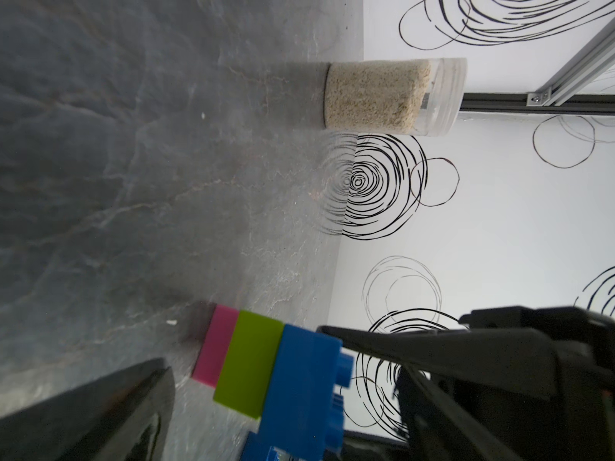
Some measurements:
true distance point <396, 346> to point <346, 231> ... 636 mm
depth order point <432, 193> vs point <171, 65> - farther ... point <432, 193>
depth of point <459, 332> ... 103 mm
depth to point <396, 346> ... 102 mm
distance camera to point <454, 281> ... 675 mm
point <496, 210> depth (from camera) ... 673 mm
point <432, 193> / point <454, 281> distance ... 214 mm
true distance point <171, 65> to point <459, 332> ... 132 mm
